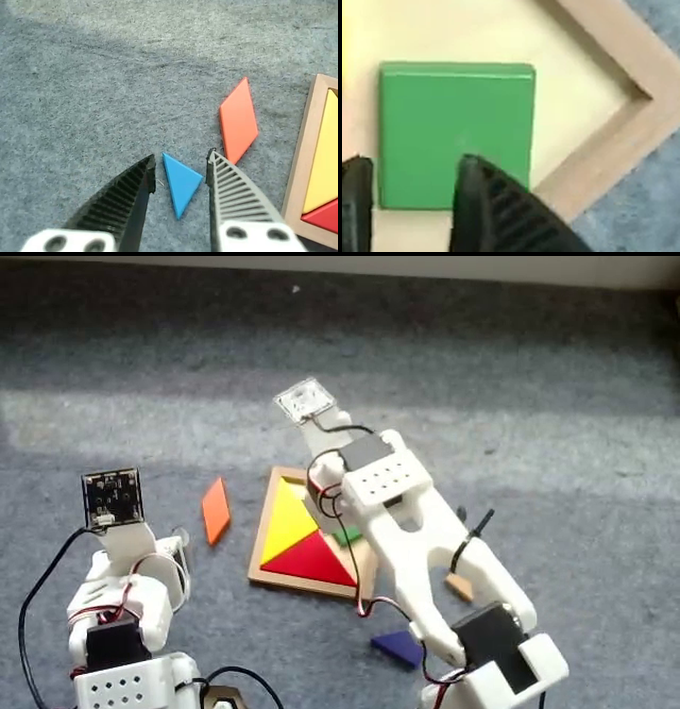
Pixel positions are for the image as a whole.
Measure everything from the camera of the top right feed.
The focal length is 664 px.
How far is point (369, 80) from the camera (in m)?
0.159
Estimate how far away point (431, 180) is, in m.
0.156
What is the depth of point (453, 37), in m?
0.156
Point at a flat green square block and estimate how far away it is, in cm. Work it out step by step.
Pixel: (458, 133)
Endpoints: (380, 135), (532, 138)
Size in the image = √((532 - 380)² + (138 - 135)²) = 152 px
Actual size ≈ 3.5 cm
Distance = focal length · actual size / size in the image = 664 · 3.5 / 152 = 15.3 cm
